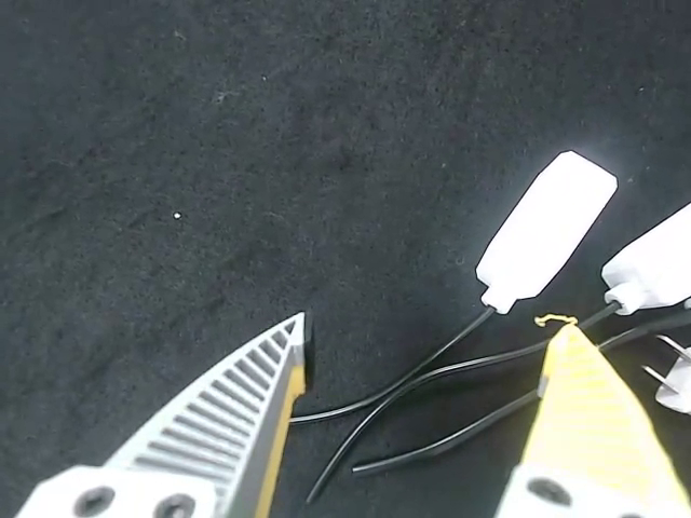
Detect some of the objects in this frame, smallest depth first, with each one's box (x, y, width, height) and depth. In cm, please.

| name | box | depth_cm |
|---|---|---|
| white plastic connector | [476, 151, 142, 163] | 16.2 |
| white plastic connector | [601, 204, 90, 111] | 16.3 |
| white plastic connector | [643, 336, 48, 78] | 17.3 |
| black cable | [290, 308, 204, 116] | 18.0 |

